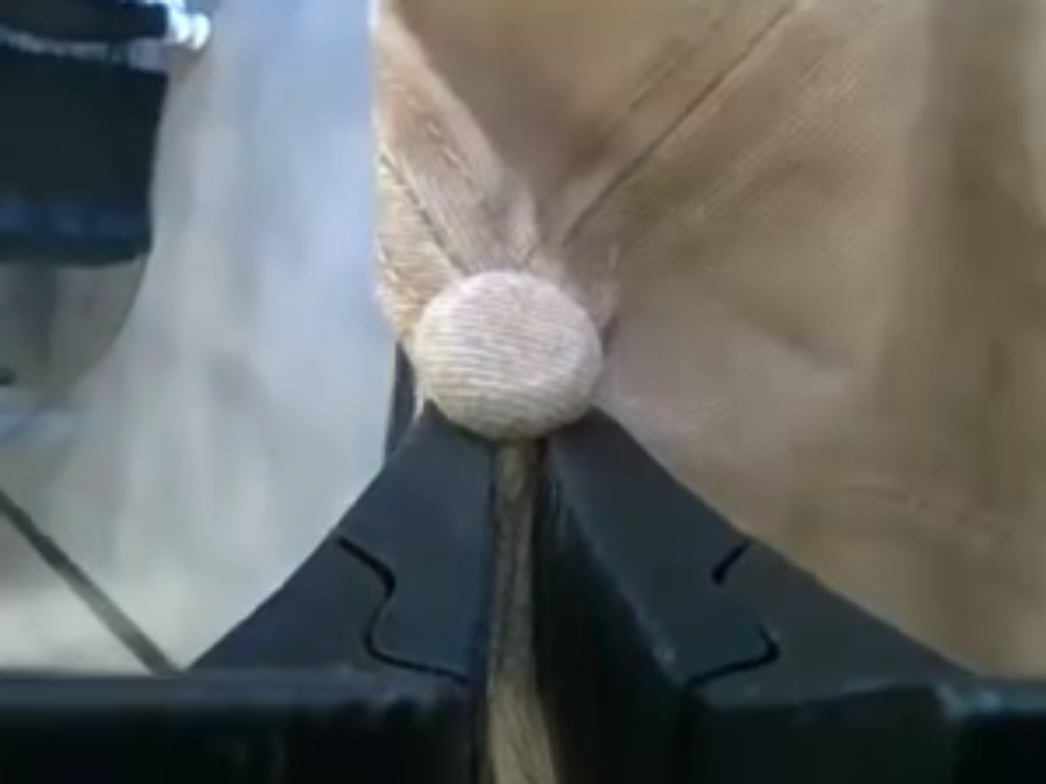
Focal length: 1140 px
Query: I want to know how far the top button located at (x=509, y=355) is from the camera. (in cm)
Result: About 9.6 centimetres from the camera.
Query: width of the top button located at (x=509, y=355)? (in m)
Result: I'd put it at 0.016 metres.
